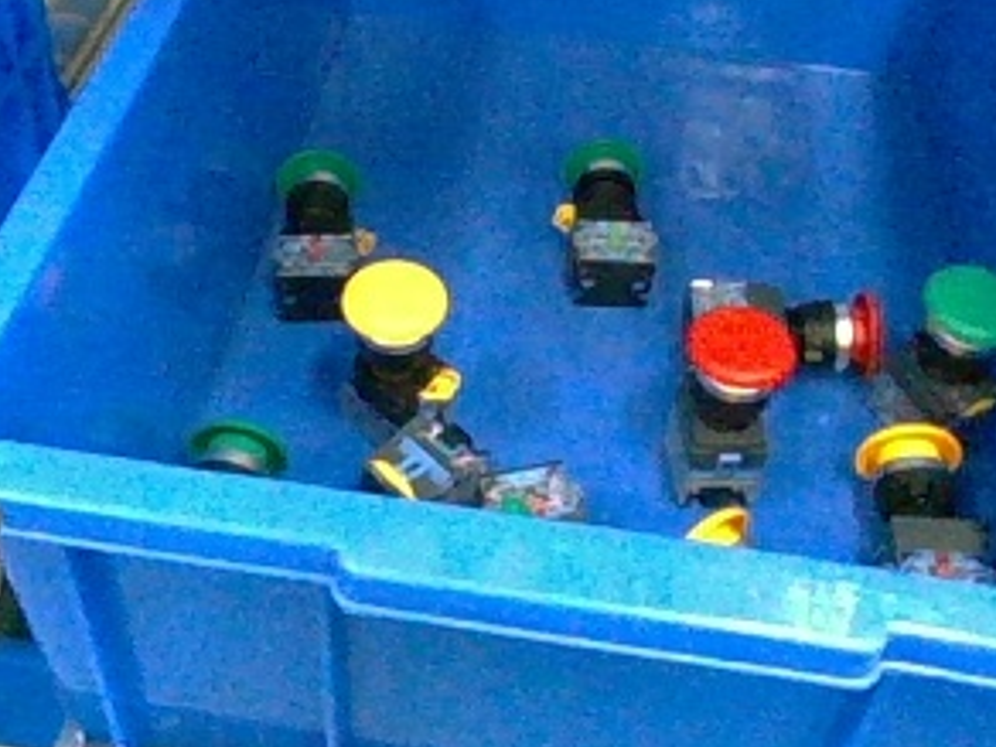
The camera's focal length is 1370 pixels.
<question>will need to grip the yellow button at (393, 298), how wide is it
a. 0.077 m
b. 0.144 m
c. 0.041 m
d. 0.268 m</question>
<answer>c.</answer>
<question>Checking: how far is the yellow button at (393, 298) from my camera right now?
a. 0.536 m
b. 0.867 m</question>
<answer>a.</answer>
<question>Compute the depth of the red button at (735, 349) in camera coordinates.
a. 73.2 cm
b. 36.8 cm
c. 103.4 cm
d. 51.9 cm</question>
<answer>d.</answer>
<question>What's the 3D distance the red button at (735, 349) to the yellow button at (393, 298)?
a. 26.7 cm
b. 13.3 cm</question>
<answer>b.</answer>
